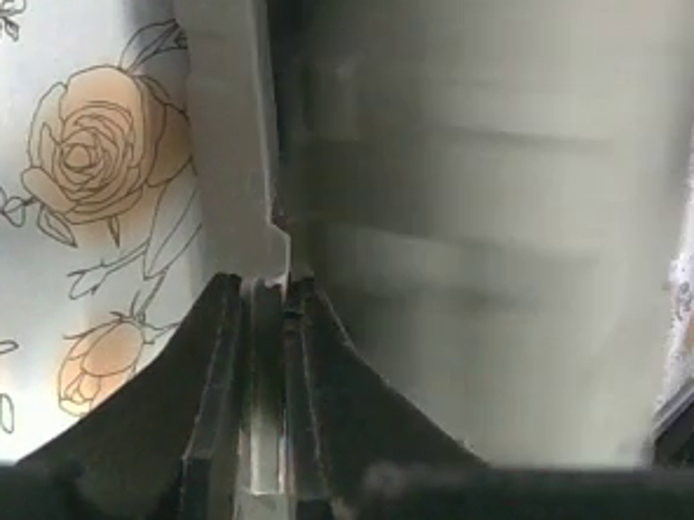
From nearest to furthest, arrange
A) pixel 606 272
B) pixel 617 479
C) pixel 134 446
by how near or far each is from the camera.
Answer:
pixel 617 479 < pixel 134 446 < pixel 606 272

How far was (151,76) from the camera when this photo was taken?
0.482 ft

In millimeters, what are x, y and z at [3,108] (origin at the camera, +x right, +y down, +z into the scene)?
(-50, -22, 127)

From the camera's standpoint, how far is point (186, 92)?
15.2cm

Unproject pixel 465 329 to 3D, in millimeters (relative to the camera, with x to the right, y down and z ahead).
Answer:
(19, 11, 149)

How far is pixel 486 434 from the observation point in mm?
157

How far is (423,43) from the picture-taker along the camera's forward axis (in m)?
0.131

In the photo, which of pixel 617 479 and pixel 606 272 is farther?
pixel 606 272

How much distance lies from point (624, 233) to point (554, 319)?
1.8 centimetres

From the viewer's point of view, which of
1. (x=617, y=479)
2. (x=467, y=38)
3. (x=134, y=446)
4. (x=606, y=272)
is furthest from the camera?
(x=606, y=272)

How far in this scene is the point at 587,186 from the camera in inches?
5.54

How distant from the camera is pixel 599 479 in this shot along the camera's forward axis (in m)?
0.035

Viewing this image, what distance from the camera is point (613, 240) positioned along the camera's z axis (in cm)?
14.7

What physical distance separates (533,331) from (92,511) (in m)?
0.116

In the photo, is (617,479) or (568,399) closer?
(617,479)

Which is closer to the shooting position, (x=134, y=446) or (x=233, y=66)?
(x=134, y=446)

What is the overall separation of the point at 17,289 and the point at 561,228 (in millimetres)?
84

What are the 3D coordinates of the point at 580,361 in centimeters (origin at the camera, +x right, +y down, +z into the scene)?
(3.8, 1.6, 15.4)

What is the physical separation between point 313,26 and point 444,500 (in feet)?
0.383

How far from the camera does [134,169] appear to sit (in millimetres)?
151

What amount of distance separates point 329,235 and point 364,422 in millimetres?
68

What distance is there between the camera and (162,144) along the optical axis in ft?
0.505

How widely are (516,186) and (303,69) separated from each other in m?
0.038
